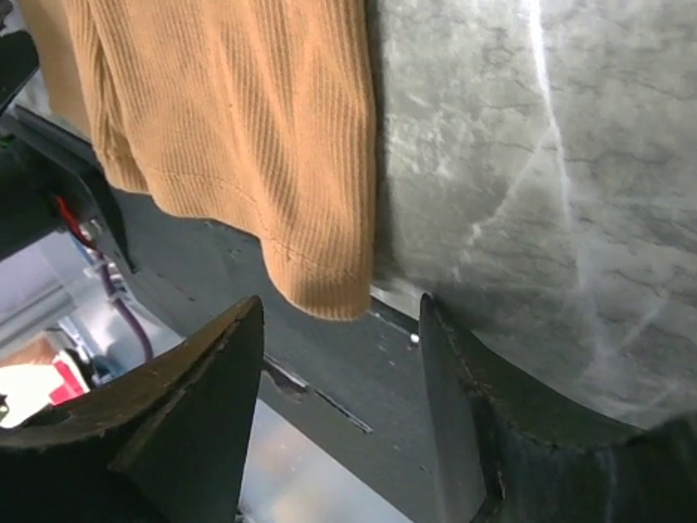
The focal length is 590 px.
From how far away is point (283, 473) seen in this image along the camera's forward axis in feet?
1.284

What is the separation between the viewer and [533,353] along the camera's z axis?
0.130 m

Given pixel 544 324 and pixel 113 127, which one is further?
pixel 113 127

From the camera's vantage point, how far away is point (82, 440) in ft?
0.205

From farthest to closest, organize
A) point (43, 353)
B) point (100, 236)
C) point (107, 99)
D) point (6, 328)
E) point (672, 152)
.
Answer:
point (43, 353)
point (6, 328)
point (100, 236)
point (107, 99)
point (672, 152)

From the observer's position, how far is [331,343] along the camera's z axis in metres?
0.204

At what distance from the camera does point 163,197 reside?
18.7 cm

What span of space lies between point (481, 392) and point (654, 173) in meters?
0.041

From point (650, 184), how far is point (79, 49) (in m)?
0.160

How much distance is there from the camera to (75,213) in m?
0.360

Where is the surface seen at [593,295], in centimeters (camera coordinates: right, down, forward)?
(4.5, 0.6, 10.7)

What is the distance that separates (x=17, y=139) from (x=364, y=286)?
0.306m

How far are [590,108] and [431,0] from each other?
32 mm

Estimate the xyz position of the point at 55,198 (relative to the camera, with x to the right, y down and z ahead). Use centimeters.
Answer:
(-18.0, -3.9, 36.0)

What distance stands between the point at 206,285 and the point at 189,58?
13.7 centimetres

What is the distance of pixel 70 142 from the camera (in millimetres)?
313

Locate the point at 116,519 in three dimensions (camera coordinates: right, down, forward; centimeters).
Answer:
(-2.5, 2.8, 6.5)

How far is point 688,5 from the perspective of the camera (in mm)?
69

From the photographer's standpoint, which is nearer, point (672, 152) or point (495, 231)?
point (672, 152)

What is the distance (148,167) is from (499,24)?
128 millimetres

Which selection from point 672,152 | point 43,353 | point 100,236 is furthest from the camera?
point 43,353

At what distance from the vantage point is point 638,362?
0.109 metres
